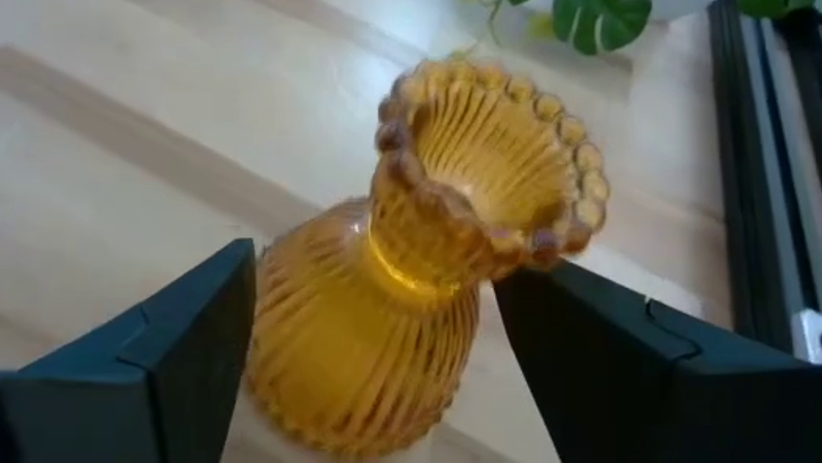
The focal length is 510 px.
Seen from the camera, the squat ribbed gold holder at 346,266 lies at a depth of 0.10m.
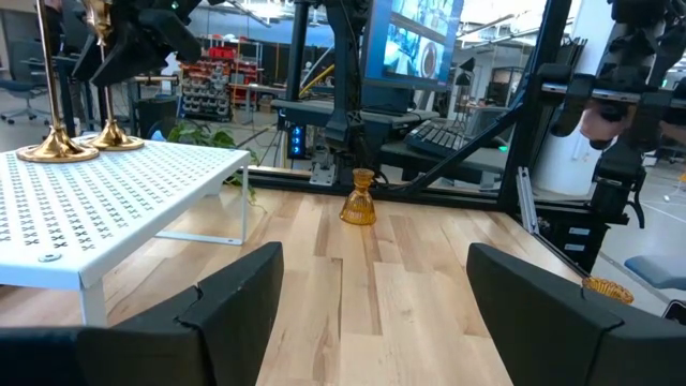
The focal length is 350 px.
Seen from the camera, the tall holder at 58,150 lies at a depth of 0.39m.
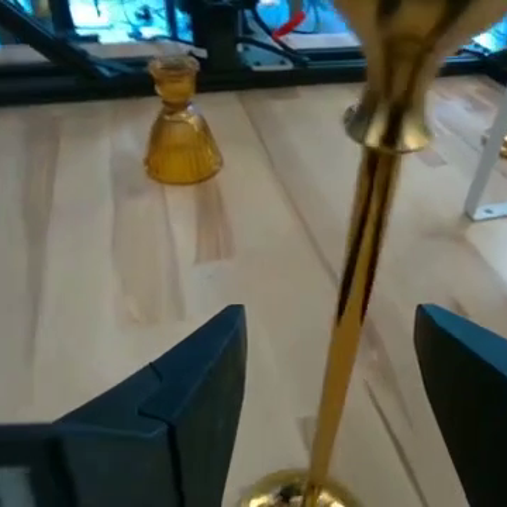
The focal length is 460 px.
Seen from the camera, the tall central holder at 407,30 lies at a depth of 0.05m.
